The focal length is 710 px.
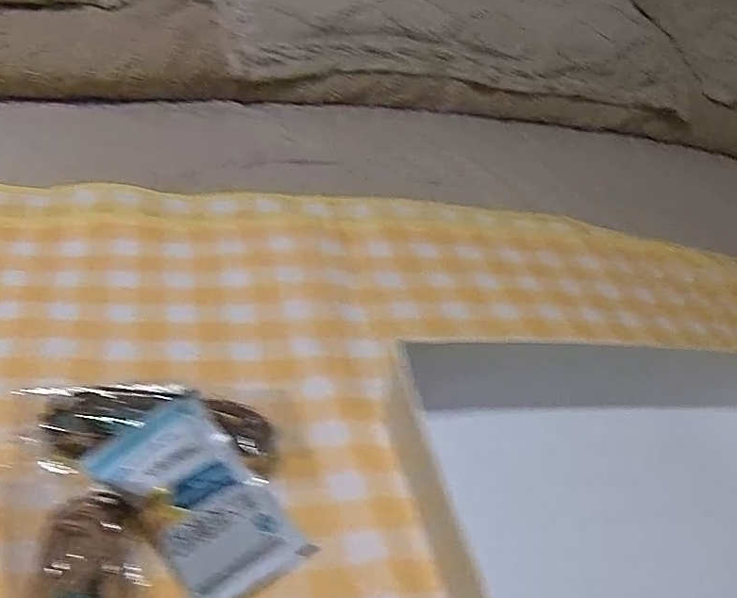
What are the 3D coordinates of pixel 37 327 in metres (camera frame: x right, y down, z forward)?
(-0.208, 0.010, 0.414)

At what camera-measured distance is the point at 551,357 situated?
0.418 meters

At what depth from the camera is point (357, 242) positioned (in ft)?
1.865

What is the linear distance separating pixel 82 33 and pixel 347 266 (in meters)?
0.492

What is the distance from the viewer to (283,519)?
1.068 feet

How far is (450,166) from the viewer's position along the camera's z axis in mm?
751

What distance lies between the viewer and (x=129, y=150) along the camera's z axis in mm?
670

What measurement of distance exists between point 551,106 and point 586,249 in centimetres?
39.4

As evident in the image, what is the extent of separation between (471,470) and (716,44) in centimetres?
105.5

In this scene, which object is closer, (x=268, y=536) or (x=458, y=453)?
(x=268, y=536)

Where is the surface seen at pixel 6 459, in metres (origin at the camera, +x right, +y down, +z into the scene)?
(-0.184, 0.075, 0.319)

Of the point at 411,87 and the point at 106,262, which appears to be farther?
the point at 411,87

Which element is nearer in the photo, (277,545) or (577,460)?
(277,545)

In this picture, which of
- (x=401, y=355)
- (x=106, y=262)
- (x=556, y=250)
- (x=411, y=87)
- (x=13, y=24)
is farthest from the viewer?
(x=411, y=87)

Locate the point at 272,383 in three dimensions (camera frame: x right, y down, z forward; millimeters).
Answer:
(-57, 50, 417)

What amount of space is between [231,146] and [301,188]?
0.380 ft

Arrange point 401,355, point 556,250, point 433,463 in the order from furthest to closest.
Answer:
point 556,250, point 401,355, point 433,463

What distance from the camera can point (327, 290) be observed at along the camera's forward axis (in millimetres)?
508

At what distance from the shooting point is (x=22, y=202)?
1.751 feet

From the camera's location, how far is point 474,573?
0.268 m

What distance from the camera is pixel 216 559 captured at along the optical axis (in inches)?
11.46

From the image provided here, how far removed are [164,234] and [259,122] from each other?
291mm

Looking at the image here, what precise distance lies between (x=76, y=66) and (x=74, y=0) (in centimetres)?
11.1
